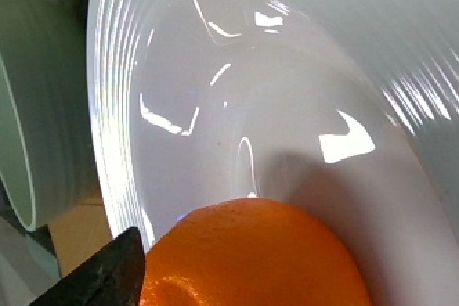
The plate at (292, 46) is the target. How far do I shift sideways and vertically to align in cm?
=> Left: 1.4cm / up: 1.3cm.
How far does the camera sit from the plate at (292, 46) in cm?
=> About 14.6cm.
